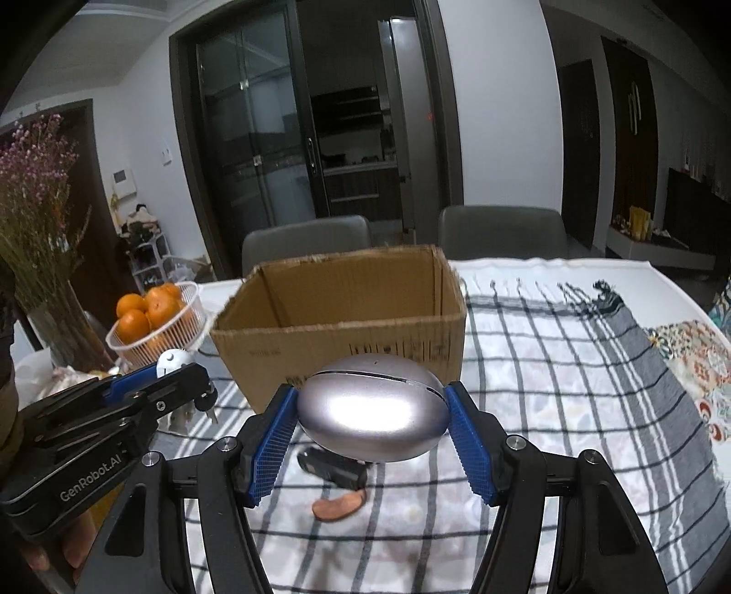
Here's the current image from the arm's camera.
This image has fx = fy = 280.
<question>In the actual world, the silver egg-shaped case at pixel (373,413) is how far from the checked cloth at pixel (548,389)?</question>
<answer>31.3cm.</answer>
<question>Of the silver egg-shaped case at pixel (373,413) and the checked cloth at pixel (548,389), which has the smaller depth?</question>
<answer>The silver egg-shaped case.</answer>
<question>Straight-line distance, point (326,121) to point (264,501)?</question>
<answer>359.4cm.</answer>
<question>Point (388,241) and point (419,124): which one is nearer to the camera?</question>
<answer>Point (419,124).</answer>
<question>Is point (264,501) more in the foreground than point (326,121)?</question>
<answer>Yep.</answer>
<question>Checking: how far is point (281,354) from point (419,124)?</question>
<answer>155.1cm.</answer>
